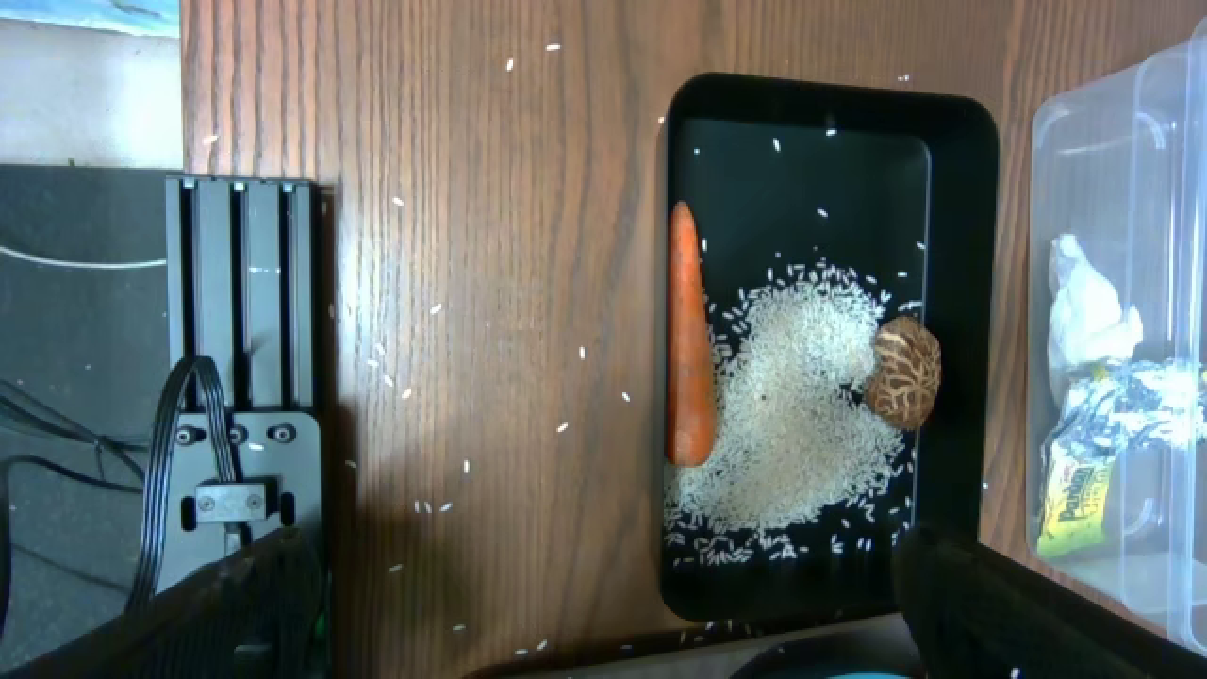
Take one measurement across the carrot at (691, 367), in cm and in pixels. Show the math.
True size ≈ 12.7 cm
Opposite edges: (690, 465), (693, 218)
Size in the image = sqrt((693 - 690)^2 + (465 - 218)^2) = 247 px
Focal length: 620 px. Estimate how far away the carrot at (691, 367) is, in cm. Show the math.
Depth = focal length * true size / size in the image = 620 * 12.7 / 247 = 31.9 cm
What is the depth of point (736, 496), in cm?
34.6
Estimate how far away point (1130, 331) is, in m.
0.361
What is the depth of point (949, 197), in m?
0.348
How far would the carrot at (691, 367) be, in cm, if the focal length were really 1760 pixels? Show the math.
Depth = focal length * true size / size in the image = 1760 * 12.7 / 247 = 90.5 cm
